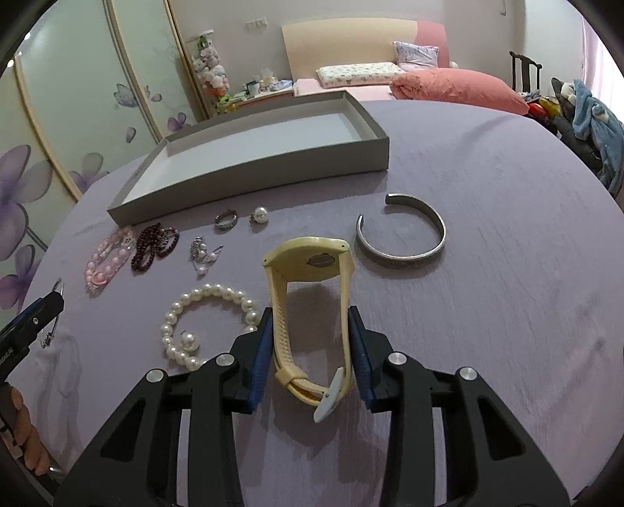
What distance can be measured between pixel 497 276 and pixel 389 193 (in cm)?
10.4

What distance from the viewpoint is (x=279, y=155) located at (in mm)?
192

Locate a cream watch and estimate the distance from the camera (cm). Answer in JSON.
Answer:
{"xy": [318, 259], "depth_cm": 11.9}

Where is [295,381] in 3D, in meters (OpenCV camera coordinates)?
(-0.007, 0.051, 0.087)

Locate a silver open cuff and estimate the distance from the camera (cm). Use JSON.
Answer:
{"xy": [406, 261], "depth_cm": 14.4}

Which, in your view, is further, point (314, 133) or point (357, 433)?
point (314, 133)

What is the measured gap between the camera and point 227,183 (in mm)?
211

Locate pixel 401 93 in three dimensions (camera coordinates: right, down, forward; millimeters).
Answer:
(522, -933, 1110)

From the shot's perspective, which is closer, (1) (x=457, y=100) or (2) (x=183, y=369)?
(2) (x=183, y=369)

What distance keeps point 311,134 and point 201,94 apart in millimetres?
2088

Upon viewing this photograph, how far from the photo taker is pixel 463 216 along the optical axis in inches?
6.46

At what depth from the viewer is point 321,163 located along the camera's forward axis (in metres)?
0.203

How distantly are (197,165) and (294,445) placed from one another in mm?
330

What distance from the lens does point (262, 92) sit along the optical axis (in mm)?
1593

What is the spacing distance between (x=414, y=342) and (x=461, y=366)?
3.2cm

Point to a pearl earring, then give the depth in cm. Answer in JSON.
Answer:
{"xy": [260, 215], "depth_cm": 18.9}

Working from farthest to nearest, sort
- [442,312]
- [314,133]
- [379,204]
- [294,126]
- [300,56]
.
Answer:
1. [300,56]
2. [294,126]
3. [314,133]
4. [379,204]
5. [442,312]

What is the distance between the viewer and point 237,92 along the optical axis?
1.755 metres

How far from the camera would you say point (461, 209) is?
169 mm

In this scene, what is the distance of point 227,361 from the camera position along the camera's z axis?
7.3cm
